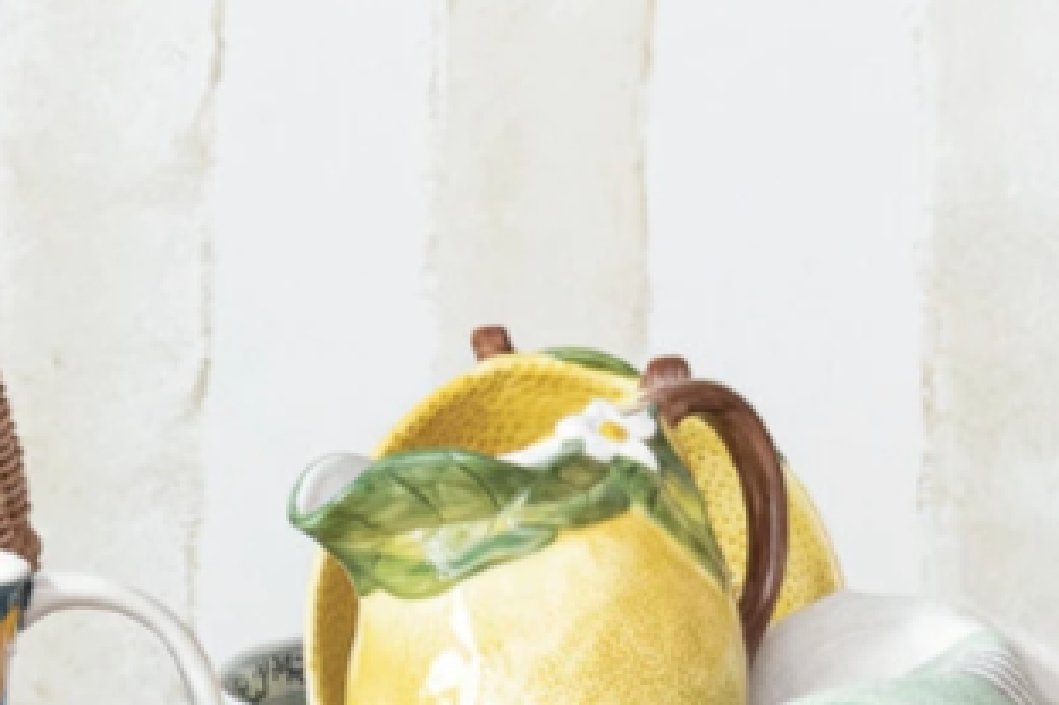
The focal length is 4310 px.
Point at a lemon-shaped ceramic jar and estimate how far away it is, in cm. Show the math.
Pixel: (522, 420)
Endpoints: (318, 563), (788, 468)
Apparent size = √((788 - 318)² + (563 - 468)²) = 480 px
Real size ≈ 17.4 cm
Distance from the camera = focal length · real size / apparent size = 4310 · 17.4 / 480 = 156.2 cm
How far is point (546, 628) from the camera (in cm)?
143.6
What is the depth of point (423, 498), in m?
1.43
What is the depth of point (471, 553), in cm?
143.9
